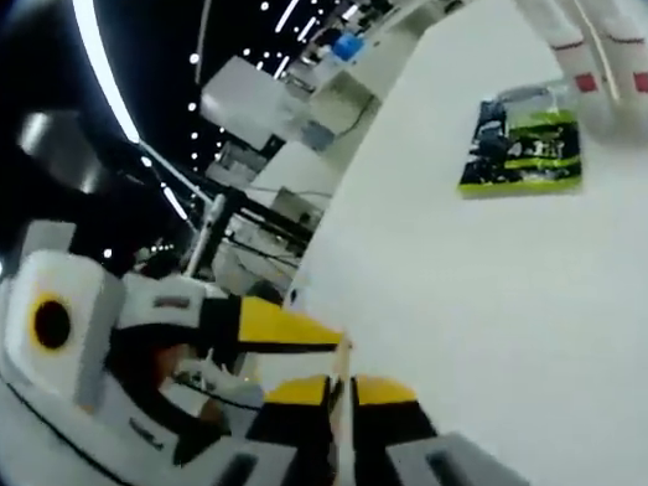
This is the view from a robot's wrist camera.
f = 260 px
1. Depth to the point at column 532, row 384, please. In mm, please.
About 89 mm
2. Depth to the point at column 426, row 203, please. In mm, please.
About 248 mm
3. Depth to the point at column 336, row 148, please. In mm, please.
About 3491 mm
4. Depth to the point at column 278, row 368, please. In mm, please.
About 342 mm
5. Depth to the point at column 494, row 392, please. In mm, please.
About 106 mm
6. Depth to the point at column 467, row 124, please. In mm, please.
About 246 mm
